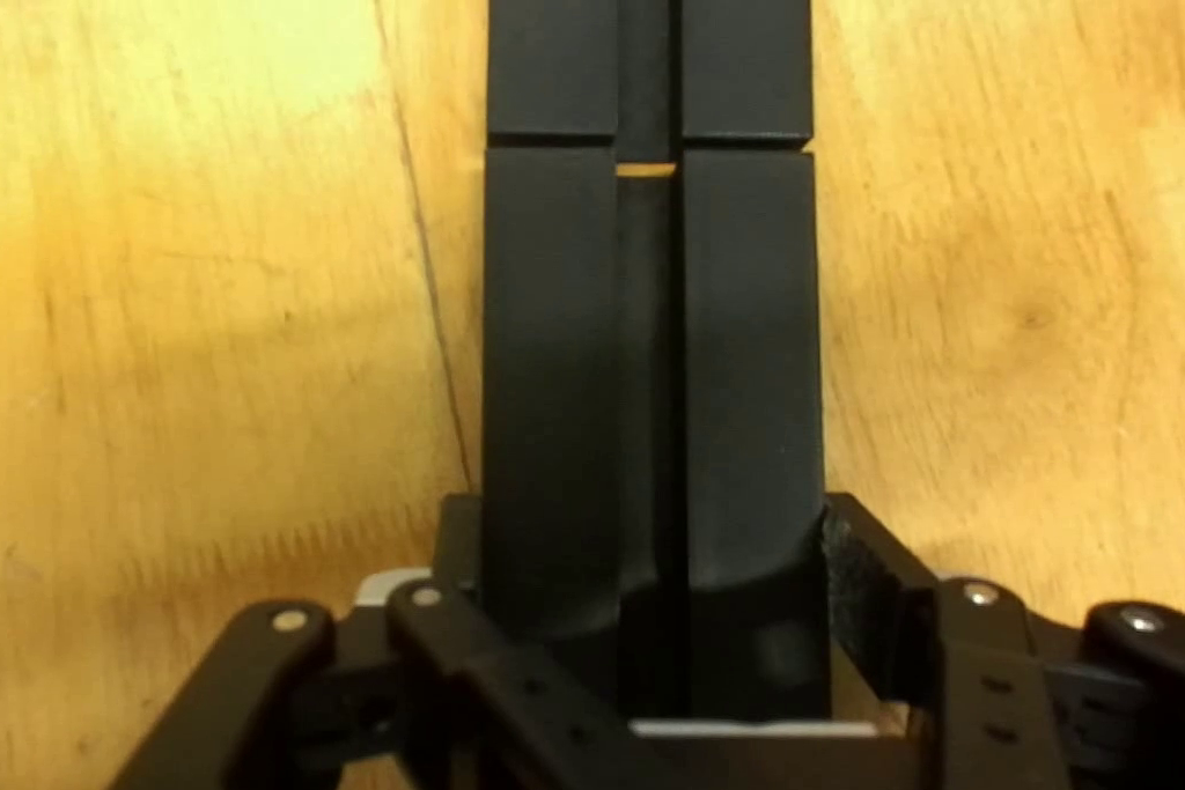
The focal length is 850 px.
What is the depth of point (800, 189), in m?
0.16
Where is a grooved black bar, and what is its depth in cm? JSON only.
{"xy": [752, 383], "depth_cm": 15.7}
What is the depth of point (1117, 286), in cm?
17.6
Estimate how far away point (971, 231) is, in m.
0.18
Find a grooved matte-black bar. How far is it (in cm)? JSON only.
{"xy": [748, 36], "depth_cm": 16.9}
